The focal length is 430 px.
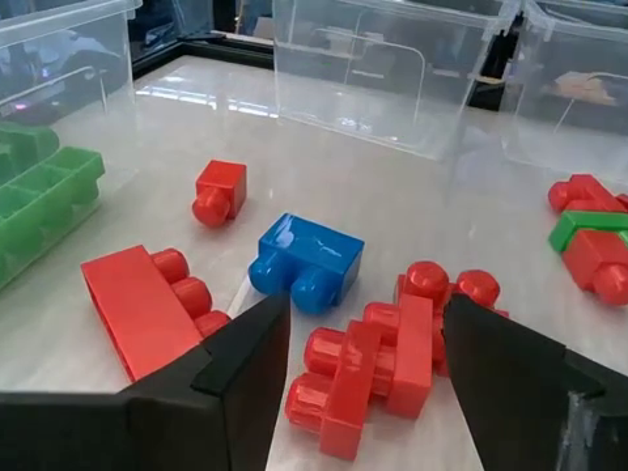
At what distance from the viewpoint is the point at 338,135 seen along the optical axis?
50.1cm

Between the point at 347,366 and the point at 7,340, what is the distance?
0.201 metres

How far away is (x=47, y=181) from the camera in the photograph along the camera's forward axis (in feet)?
0.933

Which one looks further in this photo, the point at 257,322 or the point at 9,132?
the point at 9,132

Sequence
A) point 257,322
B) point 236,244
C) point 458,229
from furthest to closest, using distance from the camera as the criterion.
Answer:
point 458,229, point 236,244, point 257,322

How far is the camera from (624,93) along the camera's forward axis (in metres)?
0.414

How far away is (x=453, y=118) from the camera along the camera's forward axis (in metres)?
0.439

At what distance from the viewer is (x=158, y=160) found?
419mm

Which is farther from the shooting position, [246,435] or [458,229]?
[458,229]

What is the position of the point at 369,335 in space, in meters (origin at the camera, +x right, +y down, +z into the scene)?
(0.031, 0.056, 0.238)

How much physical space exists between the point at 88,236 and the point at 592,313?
38.7 cm

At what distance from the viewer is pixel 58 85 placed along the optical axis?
0.883ft

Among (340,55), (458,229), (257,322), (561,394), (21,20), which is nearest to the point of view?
(561,394)

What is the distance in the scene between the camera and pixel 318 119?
0.505 meters

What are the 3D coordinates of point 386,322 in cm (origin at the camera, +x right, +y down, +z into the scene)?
(4.3, 5.2, 25.1)

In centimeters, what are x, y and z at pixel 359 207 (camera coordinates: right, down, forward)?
(4.1, -2.6, 39.1)

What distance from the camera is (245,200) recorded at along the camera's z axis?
38.0 centimetres

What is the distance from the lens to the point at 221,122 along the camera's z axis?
50.0cm

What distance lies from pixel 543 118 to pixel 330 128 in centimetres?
23.4

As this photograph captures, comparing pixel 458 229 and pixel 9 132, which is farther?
pixel 458 229

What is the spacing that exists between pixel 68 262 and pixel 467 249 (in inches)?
12.26

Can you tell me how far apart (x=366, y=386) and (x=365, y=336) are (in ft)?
0.102

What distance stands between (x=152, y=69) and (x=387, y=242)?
0.464 meters
